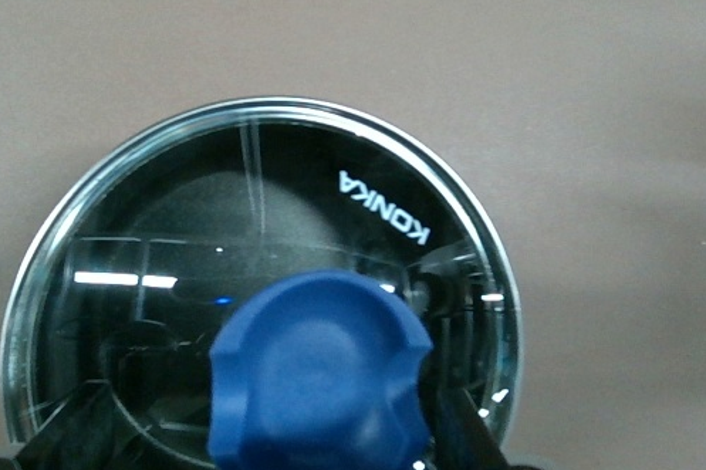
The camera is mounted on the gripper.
- Is the horizontal gap from the lid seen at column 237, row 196 to the right edge bigger than half the image width?
(a) yes
(b) no
- a
- Would it be a mistake to say the blue knob is farther from the camera than the lid?
(a) no
(b) yes
- b
- Going by the picture, should the lid be shifted left or right to make it more off-centre?
(a) right
(b) left
- b
- If depth keying removed only the more distant of the blue knob and the lid, would the lid stay in the picture?
(a) no
(b) yes
- a
